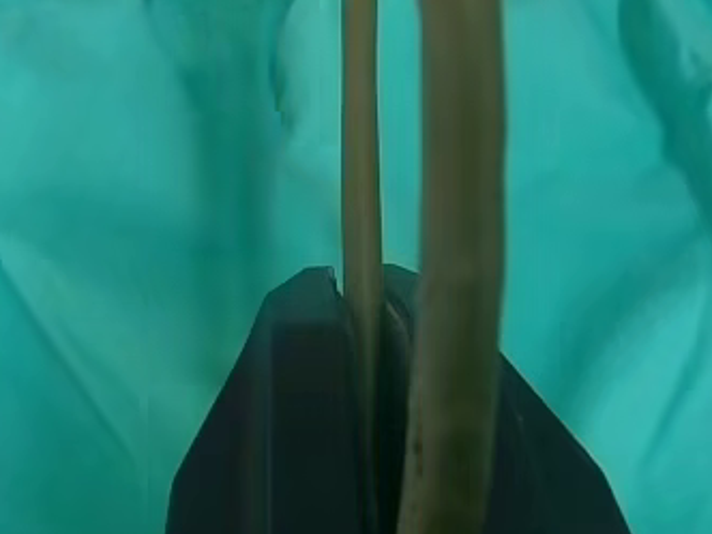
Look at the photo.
For this image, is the camera closer to point (5,522) or not, when compared with point (191,20)?
A) No
B) Yes
B) Yes
Not the pixel distance, the real one: how far is point (552,472) from point (191,20)?
A) 153 mm
B) 216 mm
A) 153 mm
Guess how far point (683,202) is from the lens.
A) 175 mm
B) 276 mm
C) 110 mm
A) 175 mm
How far back from the lens is point (106,342)?
A) 164 mm
B) 104 mm
C) 258 mm
A) 164 mm
Of point (262,52) and point (552,472), which lies nearer to the camera?
A) point (262,52)
B) point (552,472)
B) point (552,472)
Camera distance of point (565,262)?
A) 171 mm
B) 93 mm
A) 171 mm
